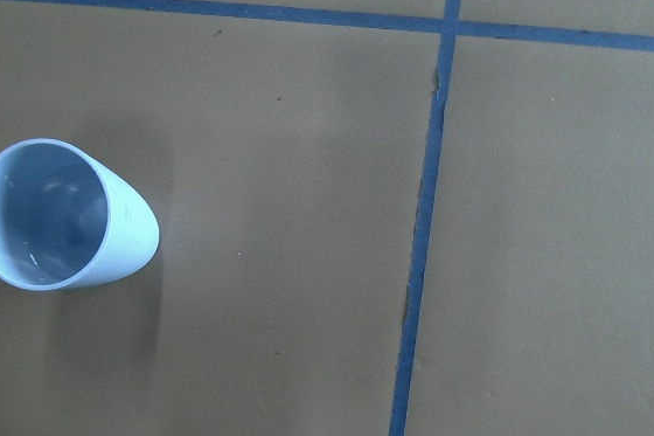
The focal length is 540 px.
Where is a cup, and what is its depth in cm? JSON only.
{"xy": [56, 222], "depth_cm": 35.0}
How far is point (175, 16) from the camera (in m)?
0.386
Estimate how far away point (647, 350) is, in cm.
34.9
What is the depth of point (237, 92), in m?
0.380
